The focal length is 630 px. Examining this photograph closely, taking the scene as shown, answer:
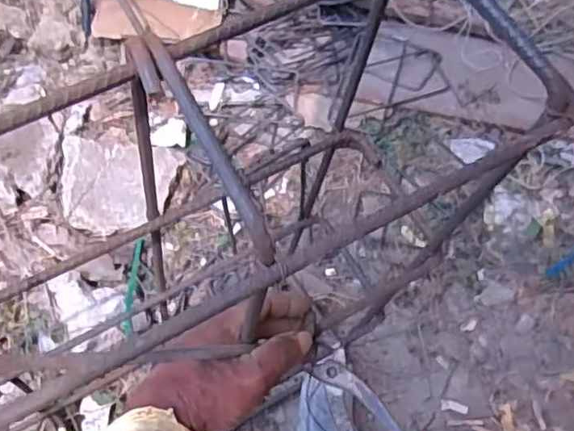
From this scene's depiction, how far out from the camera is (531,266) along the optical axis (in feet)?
3.04

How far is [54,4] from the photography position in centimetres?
115.8

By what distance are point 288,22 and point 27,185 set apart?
0.53m

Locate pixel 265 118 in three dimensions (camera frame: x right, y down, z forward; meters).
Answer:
(-0.039, -0.158, 1.078)

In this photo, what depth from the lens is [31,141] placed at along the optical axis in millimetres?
961

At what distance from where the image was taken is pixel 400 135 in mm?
1048

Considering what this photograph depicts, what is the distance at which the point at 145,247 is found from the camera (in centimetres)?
91.3

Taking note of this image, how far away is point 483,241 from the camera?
0.95 m

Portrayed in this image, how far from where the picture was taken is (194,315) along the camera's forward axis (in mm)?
284

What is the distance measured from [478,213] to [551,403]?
29.6 centimetres

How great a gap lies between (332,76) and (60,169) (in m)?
0.48

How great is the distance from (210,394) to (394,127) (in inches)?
29.62

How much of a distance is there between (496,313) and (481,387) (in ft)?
0.39

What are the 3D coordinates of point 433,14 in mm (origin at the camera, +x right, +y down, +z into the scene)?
(249, -338, 1143)

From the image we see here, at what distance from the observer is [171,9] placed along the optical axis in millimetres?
1110

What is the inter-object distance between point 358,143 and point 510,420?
473mm

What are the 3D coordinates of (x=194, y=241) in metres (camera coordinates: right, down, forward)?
(-0.142, 0.042, 0.944)

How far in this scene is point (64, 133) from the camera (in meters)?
0.98
